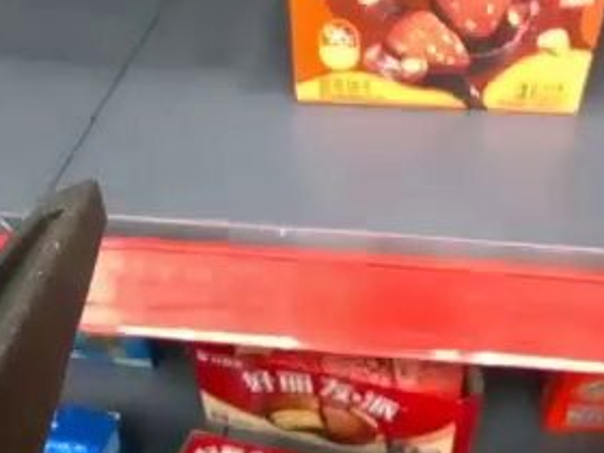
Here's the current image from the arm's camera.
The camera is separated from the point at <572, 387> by 24.2 in.
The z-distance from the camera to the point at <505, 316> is 10.7 in.
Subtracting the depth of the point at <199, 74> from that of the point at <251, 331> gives -3.2 in.
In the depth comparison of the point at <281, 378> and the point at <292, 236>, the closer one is the point at <292, 236>.
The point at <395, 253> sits 10.8 in from the camera.
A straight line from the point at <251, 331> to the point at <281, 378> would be 12.9 in long.
